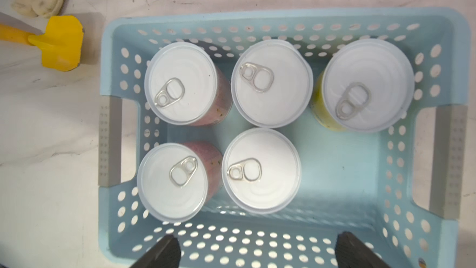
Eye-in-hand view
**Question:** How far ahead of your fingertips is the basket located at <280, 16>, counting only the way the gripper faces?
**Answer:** about 11.0 cm

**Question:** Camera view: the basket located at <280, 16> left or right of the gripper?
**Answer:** right

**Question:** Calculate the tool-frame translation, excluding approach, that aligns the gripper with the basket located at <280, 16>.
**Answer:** 1.8 cm right; 10.5 cm up

